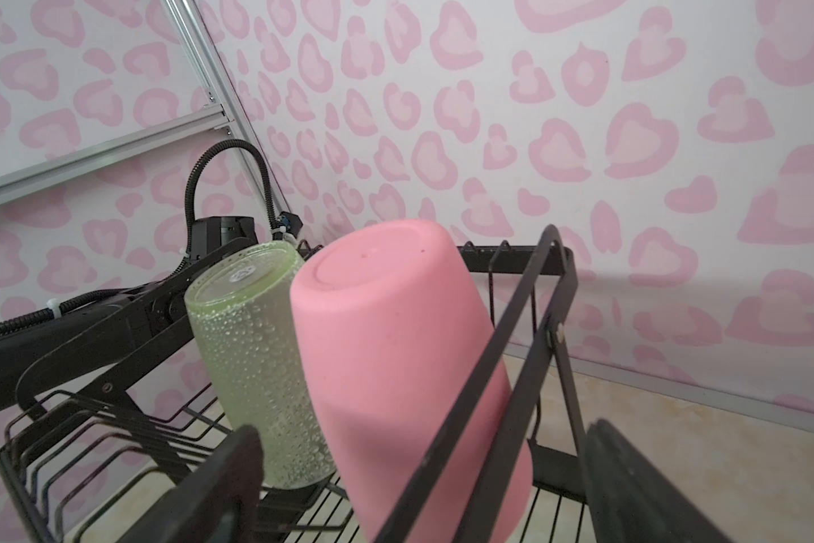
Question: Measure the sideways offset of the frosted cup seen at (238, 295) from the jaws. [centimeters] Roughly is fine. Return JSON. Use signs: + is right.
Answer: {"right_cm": -8}

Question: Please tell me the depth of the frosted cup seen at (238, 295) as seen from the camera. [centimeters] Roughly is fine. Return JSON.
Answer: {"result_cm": 17}

